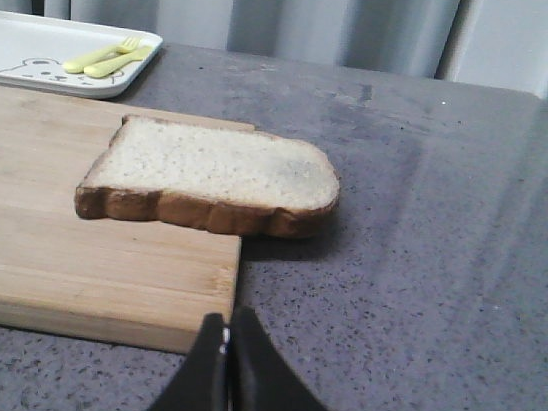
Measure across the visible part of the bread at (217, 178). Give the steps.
Real span ~ 13.5 cm
Edges: (92, 165), (338, 192)
Apparent span = sqrt((338 - 92)**2 + (192 - 165)**2) = 247 px
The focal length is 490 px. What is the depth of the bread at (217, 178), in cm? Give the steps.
Distance = focal length * real span / apparent span = 490 * 13.5 / 247 = 26.8 cm
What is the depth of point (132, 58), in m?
0.574
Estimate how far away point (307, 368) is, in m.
0.203
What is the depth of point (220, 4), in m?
0.694
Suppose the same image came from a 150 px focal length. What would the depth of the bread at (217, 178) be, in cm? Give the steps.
Distance = focal length * real span / apparent span = 150 * 13.5 / 247 = 8.2 cm
